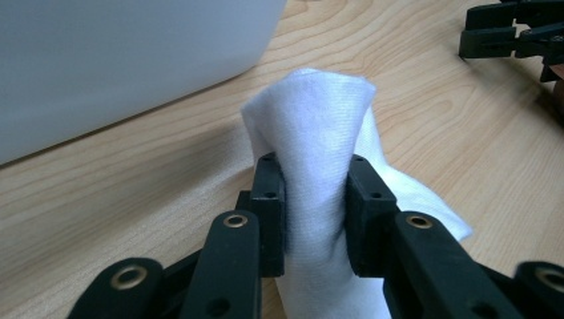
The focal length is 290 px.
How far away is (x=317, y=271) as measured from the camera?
0.299ft

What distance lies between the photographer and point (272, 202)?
0.258ft

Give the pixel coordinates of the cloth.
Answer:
(318, 133)

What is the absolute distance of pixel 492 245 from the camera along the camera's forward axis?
0.788 feet

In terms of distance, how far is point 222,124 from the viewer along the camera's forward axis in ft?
0.652

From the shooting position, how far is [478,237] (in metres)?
0.239

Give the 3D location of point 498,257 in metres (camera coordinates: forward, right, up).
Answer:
(0.237, 0.179, -0.081)

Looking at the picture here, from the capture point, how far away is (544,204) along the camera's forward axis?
0.935 ft

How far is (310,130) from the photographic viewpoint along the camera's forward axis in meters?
0.088

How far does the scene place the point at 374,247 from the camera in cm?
8.0
